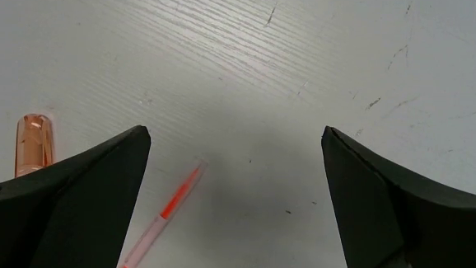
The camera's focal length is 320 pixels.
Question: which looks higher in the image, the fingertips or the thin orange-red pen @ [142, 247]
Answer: the fingertips

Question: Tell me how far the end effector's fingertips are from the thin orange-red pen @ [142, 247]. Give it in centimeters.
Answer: 16.7 centimeters

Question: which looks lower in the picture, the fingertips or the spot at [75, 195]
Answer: the spot at [75, 195]

